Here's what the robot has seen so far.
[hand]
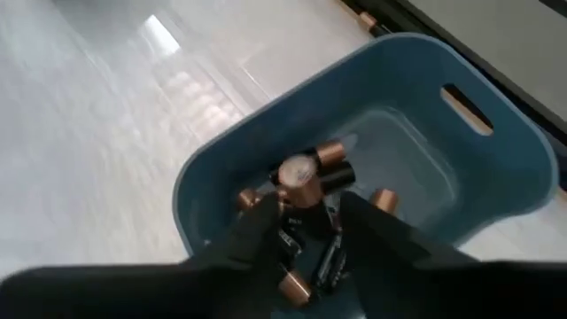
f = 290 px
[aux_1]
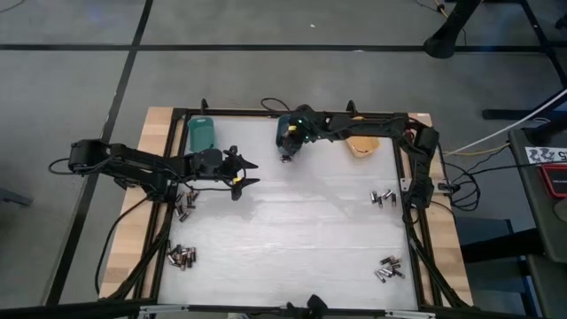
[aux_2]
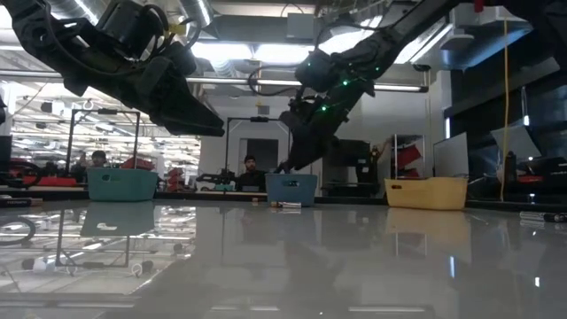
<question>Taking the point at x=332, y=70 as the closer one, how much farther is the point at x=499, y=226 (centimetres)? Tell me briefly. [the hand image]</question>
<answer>By about 2.7 cm.</answer>
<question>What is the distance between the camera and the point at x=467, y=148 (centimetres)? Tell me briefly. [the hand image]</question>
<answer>Approximately 16.1 cm.</answer>
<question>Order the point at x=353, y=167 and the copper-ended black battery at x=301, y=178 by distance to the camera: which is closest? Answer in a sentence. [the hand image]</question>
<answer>The nearer one is the copper-ended black battery at x=301, y=178.</answer>
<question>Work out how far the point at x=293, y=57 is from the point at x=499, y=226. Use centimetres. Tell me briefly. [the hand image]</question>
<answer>Somewhere around 17.9 cm.</answer>
